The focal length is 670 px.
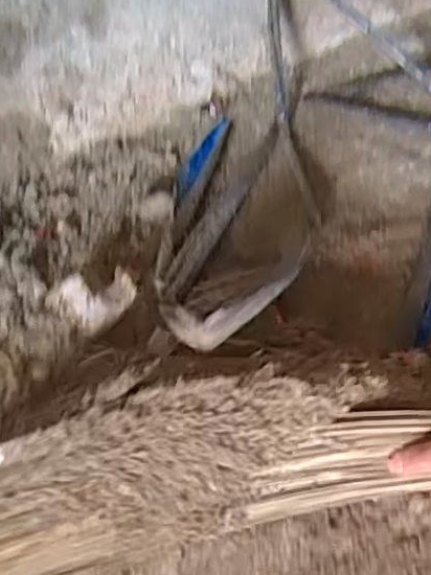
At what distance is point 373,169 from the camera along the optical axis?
0.671 m

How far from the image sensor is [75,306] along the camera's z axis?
1.919ft

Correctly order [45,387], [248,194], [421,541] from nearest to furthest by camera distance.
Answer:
[421,541] < [45,387] < [248,194]

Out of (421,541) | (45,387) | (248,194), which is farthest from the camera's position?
(248,194)

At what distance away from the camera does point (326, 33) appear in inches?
30.92

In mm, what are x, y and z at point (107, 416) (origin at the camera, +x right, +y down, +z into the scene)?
(-69, 83, 462)

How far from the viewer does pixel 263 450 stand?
452mm

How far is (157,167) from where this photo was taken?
0.714 m

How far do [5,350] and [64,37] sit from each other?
0.309m

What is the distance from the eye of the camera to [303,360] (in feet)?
1.564

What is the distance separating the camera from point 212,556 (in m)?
0.453

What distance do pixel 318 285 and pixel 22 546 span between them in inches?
11.22

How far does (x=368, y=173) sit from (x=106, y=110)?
0.961 feet

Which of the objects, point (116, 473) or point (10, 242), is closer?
point (116, 473)

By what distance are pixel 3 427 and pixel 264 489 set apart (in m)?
0.213

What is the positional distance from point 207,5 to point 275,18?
0.076m

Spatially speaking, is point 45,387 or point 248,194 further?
point 248,194

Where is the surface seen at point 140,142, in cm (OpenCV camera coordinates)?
(-8.4, -16.6, 76.2)

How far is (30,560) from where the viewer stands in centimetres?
46.0

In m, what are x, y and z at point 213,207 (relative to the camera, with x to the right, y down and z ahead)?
(-0.001, -0.079, 0.648)

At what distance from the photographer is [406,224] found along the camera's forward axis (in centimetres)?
60.8

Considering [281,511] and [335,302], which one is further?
[335,302]

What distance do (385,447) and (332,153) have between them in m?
0.364
